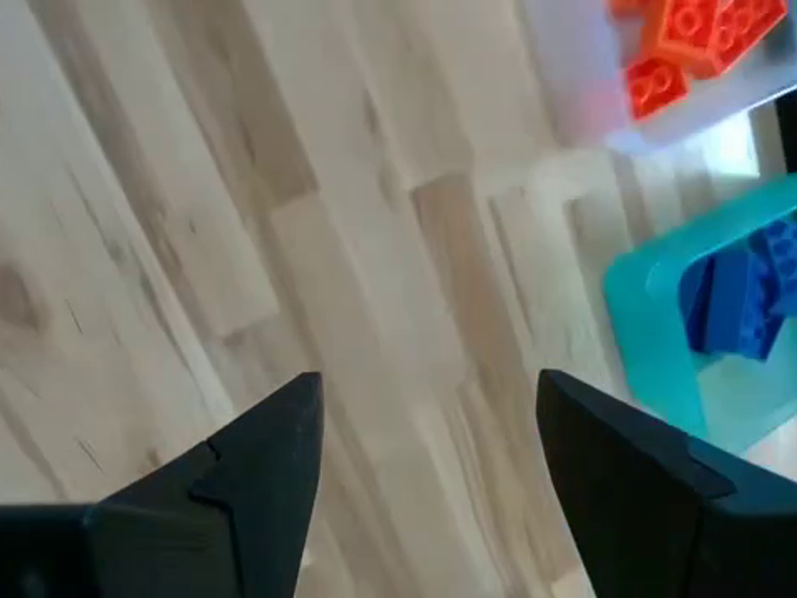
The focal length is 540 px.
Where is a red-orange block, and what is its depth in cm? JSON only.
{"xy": [658, 83], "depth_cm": 33.1}
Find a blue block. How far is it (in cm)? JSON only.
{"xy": [791, 241], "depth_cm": 35.4}
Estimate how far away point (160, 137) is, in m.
0.253
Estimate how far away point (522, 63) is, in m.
0.306
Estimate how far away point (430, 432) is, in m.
0.322
